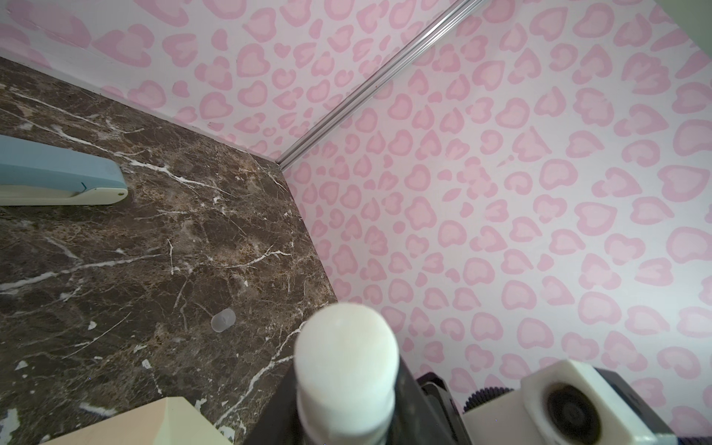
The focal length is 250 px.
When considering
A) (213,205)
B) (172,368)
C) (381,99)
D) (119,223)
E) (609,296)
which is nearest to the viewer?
(172,368)

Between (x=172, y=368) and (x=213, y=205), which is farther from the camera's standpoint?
(x=213, y=205)

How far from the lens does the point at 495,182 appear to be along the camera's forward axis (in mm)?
628

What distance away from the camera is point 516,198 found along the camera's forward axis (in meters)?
0.61

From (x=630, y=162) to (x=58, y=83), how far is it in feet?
3.42

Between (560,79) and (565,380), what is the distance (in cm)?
72.4

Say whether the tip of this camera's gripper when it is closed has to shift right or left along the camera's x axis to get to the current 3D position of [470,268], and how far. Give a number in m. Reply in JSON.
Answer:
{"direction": "right", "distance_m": 0.320}

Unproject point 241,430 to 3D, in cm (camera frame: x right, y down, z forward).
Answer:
(-14.2, 26.5, 33.9)

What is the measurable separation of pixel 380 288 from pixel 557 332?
42.1 cm

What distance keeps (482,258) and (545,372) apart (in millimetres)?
567

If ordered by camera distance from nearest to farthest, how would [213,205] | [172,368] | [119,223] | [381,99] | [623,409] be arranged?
[623,409], [172,368], [119,223], [213,205], [381,99]

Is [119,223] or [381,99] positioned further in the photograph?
[381,99]

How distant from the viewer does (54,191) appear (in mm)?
279

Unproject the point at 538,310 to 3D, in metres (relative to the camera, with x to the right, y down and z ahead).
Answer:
(0.452, 0.194, 0.585)

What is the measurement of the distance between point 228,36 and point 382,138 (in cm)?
43.9

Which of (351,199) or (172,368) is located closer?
(172,368)

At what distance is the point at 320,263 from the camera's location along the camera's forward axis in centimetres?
72.8

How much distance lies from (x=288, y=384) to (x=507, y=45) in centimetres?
83.4

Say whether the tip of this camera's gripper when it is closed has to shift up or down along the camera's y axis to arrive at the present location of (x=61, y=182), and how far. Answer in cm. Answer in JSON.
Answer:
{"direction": "up", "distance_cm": 9.1}

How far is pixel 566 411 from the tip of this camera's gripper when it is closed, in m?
0.11

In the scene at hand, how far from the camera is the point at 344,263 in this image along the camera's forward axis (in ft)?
2.55

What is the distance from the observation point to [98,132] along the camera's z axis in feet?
1.23

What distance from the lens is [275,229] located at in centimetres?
62.7

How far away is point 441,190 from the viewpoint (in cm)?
67.7

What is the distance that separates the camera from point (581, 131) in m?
0.57

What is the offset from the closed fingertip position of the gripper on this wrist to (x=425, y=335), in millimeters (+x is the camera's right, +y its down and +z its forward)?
(215, 239, 584)

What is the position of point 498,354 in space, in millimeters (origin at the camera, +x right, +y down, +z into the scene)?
(374, 304, 610)
